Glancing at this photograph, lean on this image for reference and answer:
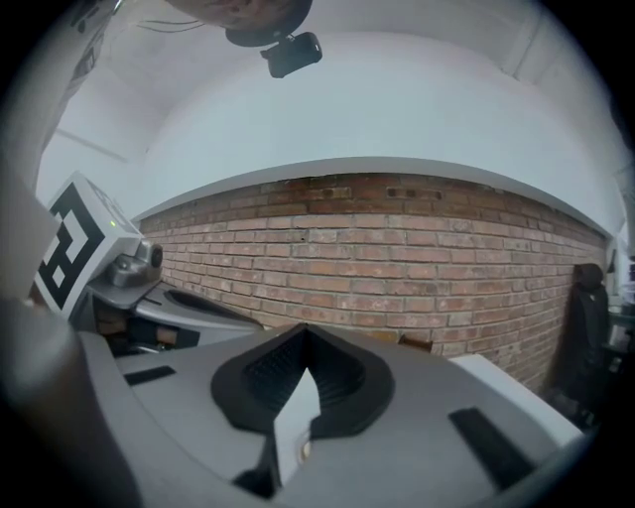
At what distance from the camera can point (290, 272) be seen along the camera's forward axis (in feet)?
1.88

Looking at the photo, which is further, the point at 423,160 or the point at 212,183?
the point at 212,183

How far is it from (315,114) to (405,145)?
34.2 centimetres

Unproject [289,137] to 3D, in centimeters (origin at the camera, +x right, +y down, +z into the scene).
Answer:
(-8.5, -41.6, 45.7)

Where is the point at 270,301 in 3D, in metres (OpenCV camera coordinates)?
(-0.173, 0.195, 0.582)

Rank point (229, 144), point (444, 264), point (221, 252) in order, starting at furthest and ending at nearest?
point (221, 252), point (229, 144), point (444, 264)

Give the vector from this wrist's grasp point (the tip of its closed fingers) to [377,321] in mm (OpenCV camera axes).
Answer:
(231, 187, 366)

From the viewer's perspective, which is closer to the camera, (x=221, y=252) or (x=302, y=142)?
(x=302, y=142)

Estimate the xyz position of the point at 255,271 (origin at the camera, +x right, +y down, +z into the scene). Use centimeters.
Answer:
(-24.4, 7.7, 61.1)

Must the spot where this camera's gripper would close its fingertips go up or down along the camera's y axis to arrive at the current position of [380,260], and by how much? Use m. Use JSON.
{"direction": "up", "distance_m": 0.028}

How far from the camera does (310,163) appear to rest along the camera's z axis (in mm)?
451

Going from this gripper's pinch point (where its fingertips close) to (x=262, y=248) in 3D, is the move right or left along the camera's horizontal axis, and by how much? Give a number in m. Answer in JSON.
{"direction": "left", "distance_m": 0.206}

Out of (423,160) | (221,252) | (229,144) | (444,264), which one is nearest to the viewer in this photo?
(423,160)

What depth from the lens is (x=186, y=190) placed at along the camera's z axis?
0.59 meters

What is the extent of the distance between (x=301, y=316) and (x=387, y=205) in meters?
0.52

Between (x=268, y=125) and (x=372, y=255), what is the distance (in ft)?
2.13

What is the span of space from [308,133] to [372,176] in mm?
285

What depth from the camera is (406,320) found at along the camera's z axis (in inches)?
17.58

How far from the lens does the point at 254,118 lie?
1.646 feet

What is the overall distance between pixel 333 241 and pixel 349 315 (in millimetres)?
269

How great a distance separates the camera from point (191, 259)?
733mm

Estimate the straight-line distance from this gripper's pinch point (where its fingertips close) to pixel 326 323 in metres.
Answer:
0.46

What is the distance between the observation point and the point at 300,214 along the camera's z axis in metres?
0.58

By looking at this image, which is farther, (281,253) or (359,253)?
(281,253)

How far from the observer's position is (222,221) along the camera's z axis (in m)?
0.69

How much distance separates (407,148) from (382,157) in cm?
9.1

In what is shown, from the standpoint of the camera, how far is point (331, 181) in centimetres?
55.8
